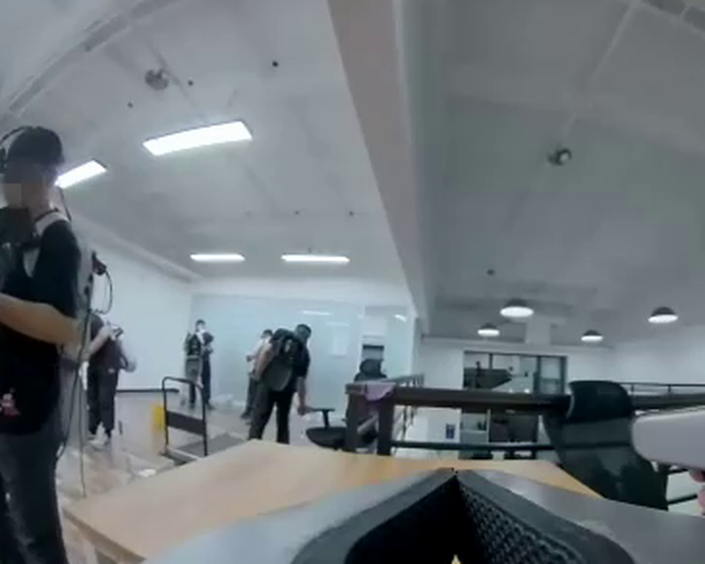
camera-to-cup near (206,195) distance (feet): Not in this picture
Distance (the surface at (528,215), the table near (209,493)) (feet): 13.8
farther target (the surface at (694,184), the surface at (669,116)): surface at (694,184)
the surface at (588,194) range from camera (feet): 9.1
